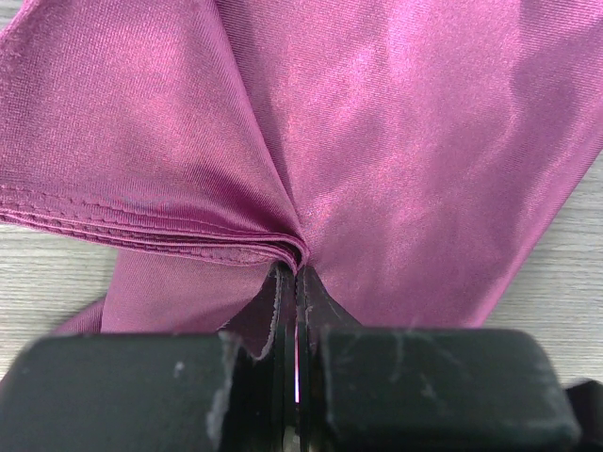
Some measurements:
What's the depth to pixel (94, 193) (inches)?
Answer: 5.3 in.
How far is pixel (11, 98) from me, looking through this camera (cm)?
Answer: 11.7 cm.
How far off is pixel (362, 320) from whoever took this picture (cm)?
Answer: 17.2 cm.
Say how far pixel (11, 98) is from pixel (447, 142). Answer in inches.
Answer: 5.9 in.
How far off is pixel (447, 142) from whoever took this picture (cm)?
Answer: 13.9 cm.
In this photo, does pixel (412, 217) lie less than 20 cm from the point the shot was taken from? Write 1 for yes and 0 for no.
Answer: 1
